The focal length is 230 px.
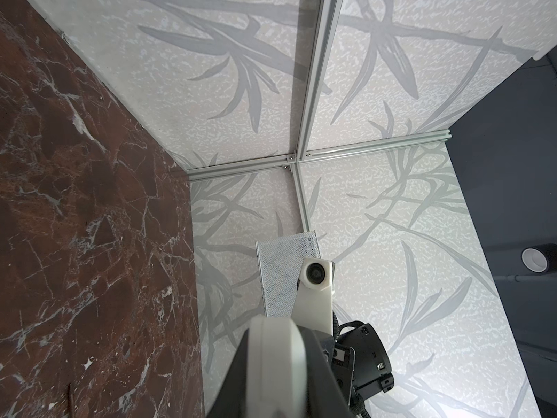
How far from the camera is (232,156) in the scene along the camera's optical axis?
0.785m

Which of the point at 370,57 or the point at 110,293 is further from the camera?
the point at 370,57

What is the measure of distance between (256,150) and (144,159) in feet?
1.173

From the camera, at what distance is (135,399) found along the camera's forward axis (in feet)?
1.188

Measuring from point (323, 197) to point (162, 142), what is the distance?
1.718ft

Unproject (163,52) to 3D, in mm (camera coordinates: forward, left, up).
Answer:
(409, 200, 254)

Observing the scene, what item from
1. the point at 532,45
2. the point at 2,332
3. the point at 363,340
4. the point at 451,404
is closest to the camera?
the point at 2,332

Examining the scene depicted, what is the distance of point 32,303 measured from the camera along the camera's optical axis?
0.234m

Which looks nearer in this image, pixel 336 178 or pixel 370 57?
pixel 370 57

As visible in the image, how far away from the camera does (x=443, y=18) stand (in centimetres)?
43.7

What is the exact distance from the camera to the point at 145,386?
1.280 feet

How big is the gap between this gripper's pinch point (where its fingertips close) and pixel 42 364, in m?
0.288

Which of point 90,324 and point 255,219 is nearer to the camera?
point 90,324

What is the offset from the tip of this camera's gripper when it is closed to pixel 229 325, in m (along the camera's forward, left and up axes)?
(0.633, 0.150, -0.285)

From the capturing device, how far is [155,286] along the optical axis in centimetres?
46.7

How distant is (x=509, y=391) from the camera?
0.680m

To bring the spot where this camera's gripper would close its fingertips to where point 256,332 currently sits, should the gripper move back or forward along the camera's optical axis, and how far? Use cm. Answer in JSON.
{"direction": "back", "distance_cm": 2.7}

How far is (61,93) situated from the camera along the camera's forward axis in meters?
0.306

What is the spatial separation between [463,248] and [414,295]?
0.232 meters

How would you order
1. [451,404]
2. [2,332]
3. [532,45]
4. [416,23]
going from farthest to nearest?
[451,404], [532,45], [416,23], [2,332]

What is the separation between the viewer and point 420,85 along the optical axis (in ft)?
1.976

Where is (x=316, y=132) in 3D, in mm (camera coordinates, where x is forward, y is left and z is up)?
(736, -120, 224)

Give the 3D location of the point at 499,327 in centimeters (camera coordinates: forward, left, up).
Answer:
(72.0, -68.9, -34.3)

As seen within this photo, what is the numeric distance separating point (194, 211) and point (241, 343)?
77.0cm

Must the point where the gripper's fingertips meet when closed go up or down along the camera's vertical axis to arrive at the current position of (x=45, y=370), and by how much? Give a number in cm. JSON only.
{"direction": "down", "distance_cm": 10.1}

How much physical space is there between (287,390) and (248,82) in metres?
0.540

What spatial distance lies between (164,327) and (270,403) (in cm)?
51.4
